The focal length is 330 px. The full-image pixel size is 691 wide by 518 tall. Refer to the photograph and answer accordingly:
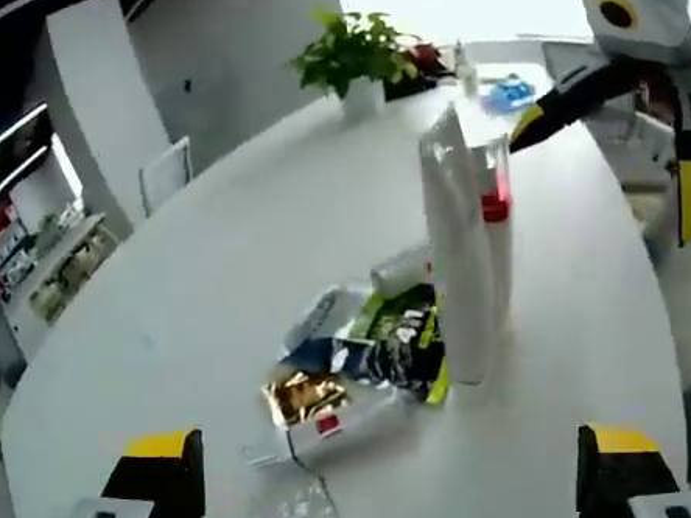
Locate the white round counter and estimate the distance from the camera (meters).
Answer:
(240, 266), 0.453 meters

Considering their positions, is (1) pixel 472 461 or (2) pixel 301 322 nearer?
(1) pixel 472 461

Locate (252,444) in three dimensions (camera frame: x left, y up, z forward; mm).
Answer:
(78, -146, 228)

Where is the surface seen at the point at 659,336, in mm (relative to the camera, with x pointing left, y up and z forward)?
(-251, -56, 169)

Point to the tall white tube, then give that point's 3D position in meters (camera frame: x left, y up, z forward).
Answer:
(459,259), at (-0.043, 0.000, 0.118)

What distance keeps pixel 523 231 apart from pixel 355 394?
0.810 feet

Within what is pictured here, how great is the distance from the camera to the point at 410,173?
51.6 cm

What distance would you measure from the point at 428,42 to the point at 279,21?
139.6cm

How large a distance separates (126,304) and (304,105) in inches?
90.78

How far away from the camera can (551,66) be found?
99.7cm

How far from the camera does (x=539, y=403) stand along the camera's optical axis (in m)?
0.180

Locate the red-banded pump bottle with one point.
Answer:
[495,220]

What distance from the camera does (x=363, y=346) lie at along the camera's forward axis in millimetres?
270

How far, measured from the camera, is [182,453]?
0.077 m

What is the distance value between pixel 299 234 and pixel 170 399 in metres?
0.279

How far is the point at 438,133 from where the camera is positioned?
101 millimetres

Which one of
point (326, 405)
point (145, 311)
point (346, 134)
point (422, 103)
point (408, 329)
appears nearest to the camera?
point (326, 405)

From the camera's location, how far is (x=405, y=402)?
0.221m

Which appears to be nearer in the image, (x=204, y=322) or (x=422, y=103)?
(x=204, y=322)

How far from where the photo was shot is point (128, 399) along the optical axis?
0.315m

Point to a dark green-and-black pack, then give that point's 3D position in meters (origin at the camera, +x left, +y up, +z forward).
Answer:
(396,339), at (-0.041, -0.066, 0.263)
